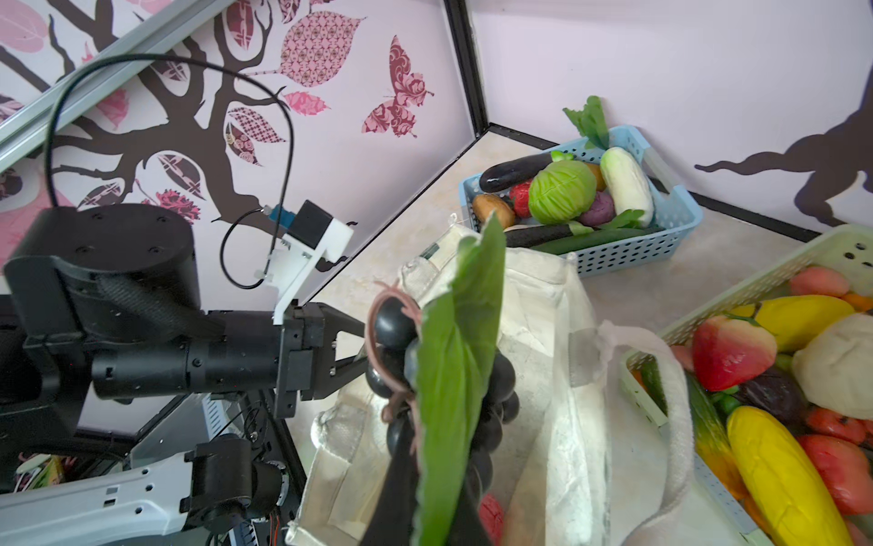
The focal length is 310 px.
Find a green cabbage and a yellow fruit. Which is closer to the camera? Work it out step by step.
Green cabbage: pixel (565, 183), depth ~ 43.5 cm
Yellow fruit: pixel (780, 474), depth ~ 25.6 cm
Depths: 25.6 < 43.5
Closer to the camera: yellow fruit
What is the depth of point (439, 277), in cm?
29.7
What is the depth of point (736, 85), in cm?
39.4
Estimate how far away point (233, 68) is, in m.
0.460
